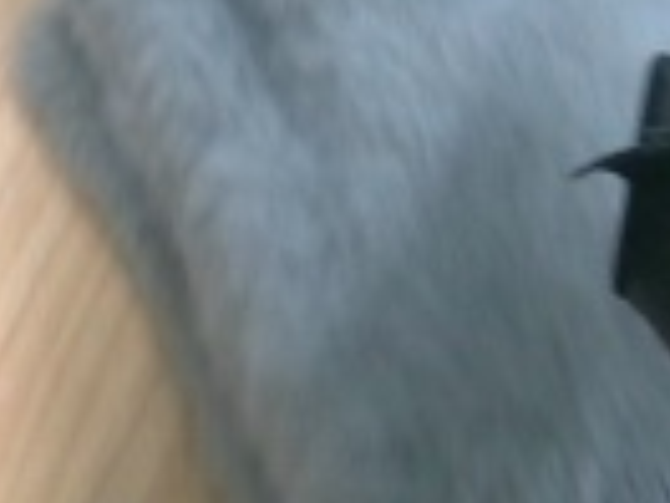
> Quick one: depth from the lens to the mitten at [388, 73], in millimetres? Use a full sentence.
The mitten at [388, 73] has a depth from the camera of 156 mm.
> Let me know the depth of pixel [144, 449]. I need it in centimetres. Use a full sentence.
In this image, the depth of pixel [144, 449] is roughly 16.9 cm.
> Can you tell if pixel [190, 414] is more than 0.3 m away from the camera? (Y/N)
N
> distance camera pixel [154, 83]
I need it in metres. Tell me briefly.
The camera is separated from pixel [154, 83] by 0.166 m.
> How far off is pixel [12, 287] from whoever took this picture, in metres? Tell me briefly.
From the lens, pixel [12, 287] is about 0.171 m away.
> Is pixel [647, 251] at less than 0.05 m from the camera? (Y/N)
N
